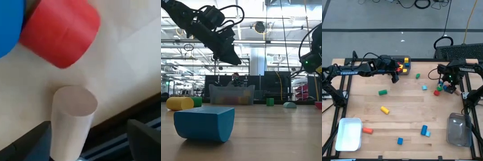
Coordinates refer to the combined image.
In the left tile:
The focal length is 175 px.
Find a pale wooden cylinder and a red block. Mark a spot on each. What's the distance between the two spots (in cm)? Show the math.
Pale wooden cylinder: pixel (71, 123), depth ≈ 11.3 cm
Red block: pixel (59, 32), depth ≈ 7.5 cm
Difference in the image plane ≈ 4.5 cm
Depth difference = 11.3 - 7.5 = 3.8 cm
Total distance = √(difference in the image plane² + depth difference²) = √(4.5² + 3.8²) = 5.9 cm
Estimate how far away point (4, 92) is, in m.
0.12
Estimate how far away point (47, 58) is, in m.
0.09
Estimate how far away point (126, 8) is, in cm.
9.3
